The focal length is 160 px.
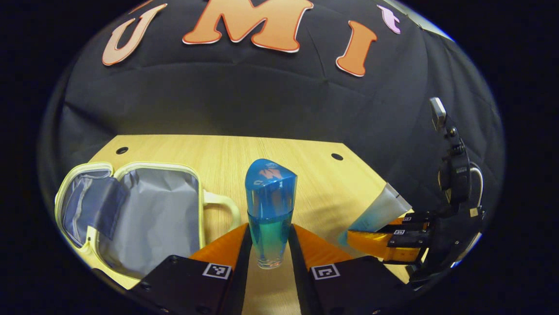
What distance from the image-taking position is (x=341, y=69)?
1.575 feet

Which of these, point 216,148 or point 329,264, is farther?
point 216,148

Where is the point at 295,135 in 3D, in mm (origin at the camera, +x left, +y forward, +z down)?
(-70, 664, -107)

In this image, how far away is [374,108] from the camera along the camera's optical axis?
659 mm

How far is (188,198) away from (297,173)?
31.9 cm

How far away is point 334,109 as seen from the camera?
613mm

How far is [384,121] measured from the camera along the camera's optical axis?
0.737m

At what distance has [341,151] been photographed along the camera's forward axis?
0.675 m

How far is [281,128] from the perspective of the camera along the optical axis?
624 mm

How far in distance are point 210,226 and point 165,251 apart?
4.55 inches

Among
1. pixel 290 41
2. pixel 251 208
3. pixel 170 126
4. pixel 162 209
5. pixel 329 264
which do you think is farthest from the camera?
pixel 170 126

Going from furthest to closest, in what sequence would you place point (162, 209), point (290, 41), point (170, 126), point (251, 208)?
point (170, 126)
point (290, 41)
point (162, 209)
point (251, 208)

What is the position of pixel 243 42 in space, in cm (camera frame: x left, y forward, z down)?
(10.3, 34.6, -40.7)

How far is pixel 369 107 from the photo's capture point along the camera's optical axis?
0.648 metres

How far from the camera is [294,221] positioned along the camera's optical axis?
1.030ft

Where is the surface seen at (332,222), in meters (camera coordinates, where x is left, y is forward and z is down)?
(-0.126, 0.324, 0.174)

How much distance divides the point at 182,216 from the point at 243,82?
0.476 metres

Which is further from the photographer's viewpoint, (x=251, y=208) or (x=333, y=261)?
(x=251, y=208)

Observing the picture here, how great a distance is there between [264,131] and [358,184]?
0.421 m

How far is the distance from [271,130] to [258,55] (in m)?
0.337

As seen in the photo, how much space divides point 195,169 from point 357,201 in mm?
482

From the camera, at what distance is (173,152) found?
1.469 ft
